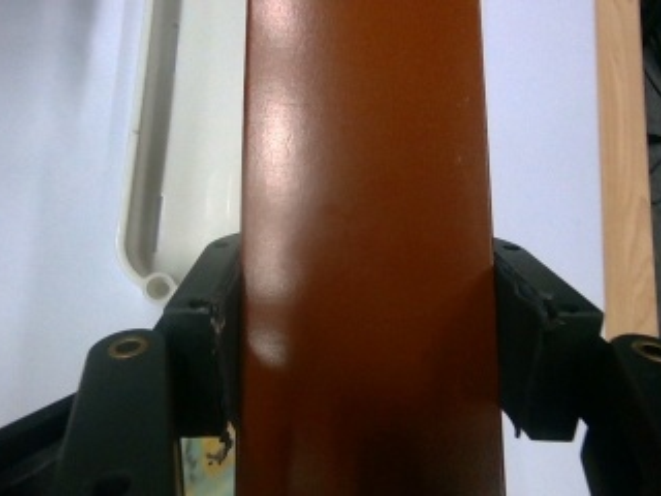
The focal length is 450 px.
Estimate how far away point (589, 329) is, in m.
0.065
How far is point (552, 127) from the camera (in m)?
0.365
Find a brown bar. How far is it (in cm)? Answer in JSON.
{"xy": [372, 368], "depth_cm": 7.4}
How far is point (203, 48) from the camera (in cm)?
29.3
